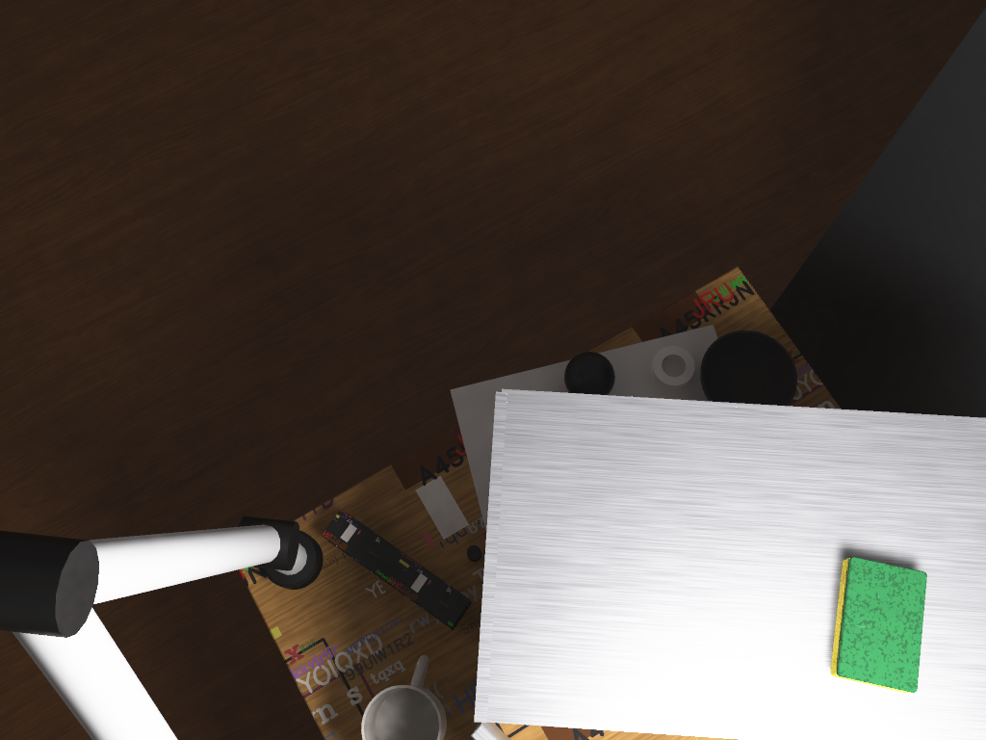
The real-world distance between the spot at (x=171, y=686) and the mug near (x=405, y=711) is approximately 0.96 m.
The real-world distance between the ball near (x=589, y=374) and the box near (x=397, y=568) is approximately 0.34 m.
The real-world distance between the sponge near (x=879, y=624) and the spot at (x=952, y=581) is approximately 0.10 m.
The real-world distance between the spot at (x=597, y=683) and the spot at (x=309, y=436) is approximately 1.33 m.
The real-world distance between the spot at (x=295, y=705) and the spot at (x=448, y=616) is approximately 0.91 m.
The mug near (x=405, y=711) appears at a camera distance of 1.22 m.
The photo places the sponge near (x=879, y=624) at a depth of 0.90 m.
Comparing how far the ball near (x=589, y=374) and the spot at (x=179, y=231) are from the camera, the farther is the spot at (x=179, y=231).
